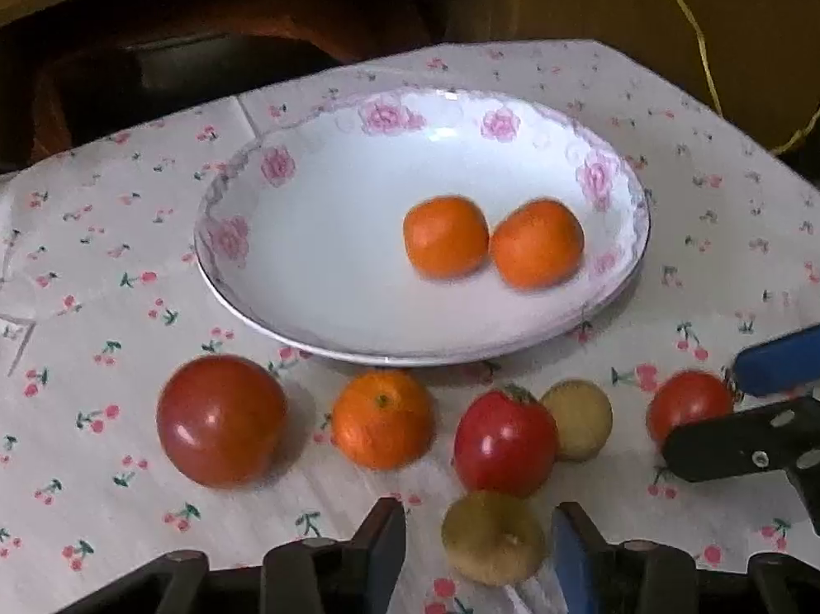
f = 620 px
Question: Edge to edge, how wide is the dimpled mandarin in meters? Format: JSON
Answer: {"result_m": 0.033}

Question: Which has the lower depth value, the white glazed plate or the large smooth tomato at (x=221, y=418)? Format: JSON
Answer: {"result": "large smooth tomato"}

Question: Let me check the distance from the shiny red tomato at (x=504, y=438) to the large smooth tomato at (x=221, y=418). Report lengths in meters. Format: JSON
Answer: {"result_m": 0.083}

